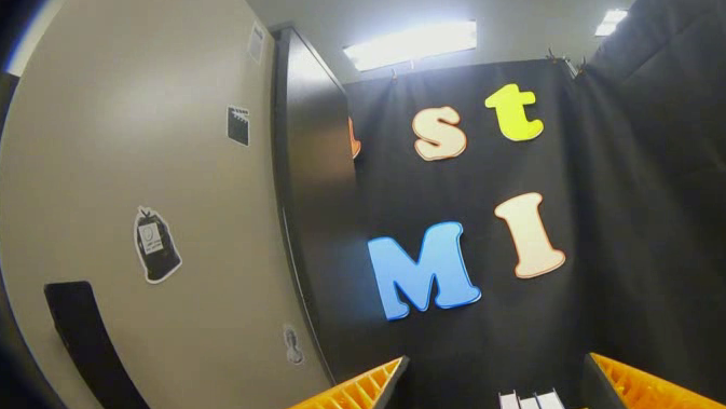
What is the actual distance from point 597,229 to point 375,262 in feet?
2.228

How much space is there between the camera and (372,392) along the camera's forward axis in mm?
123

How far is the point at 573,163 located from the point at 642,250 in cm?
42.9

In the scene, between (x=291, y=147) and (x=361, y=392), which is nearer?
(x=361, y=392)

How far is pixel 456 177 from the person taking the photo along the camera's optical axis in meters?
1.067

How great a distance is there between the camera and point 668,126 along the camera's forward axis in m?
0.587

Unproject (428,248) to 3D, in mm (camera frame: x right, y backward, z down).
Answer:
(185, -968, 144)

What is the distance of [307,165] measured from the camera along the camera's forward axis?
18.14 inches

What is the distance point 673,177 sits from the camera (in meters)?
0.598

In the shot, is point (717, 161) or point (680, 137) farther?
point (680, 137)

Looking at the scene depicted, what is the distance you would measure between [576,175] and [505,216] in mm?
305

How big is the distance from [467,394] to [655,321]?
0.576 meters

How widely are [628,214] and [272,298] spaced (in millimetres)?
954

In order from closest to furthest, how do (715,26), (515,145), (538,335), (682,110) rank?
(715,26), (682,110), (538,335), (515,145)

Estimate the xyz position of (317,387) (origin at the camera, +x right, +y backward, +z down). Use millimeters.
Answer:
(-70, -334, 222)

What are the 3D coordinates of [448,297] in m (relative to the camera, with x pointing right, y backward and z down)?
(0.222, -0.897, 0.291)

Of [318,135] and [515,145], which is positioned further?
[515,145]

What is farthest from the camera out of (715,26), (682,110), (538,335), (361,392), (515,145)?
(515,145)

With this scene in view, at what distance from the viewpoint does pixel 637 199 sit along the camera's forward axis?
0.738 metres

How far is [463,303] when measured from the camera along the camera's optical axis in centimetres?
88.4

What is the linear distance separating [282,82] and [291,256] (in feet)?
0.785

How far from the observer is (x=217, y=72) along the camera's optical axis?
0.298 metres

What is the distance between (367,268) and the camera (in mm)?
652
